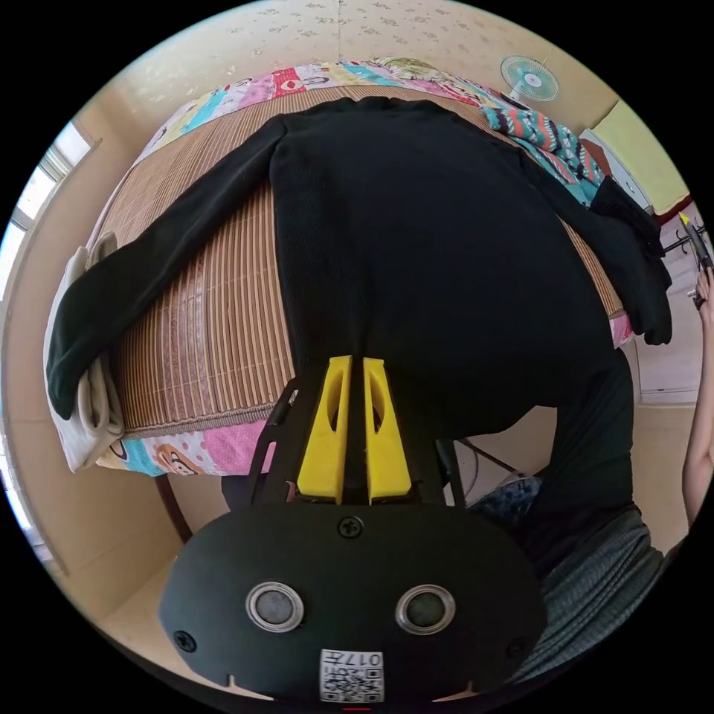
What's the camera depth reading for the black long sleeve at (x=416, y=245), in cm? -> About 24.3 centimeters.
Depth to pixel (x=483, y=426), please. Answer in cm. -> Somewhere near 25.9 centimeters.
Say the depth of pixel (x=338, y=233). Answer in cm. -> It's about 23.7 centimeters away.
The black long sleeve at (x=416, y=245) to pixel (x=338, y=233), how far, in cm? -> approx 10.3 centimeters
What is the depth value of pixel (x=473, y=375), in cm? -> Depth: 23.8 centimeters.
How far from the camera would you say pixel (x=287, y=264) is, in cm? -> Roughly 22.8 centimeters.
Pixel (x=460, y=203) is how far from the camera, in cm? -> About 25.5 centimeters from the camera.
